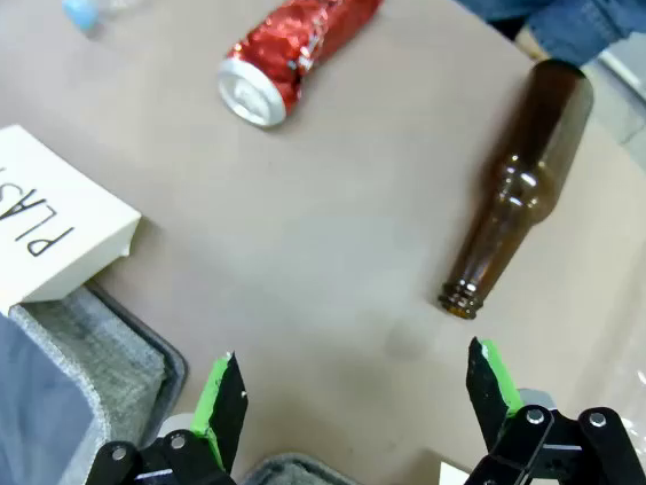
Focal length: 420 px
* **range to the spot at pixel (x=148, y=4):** 30.8 centimetres
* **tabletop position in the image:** (x=313, y=266)
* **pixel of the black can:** Can't see any black can
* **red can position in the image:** (x=301, y=41)
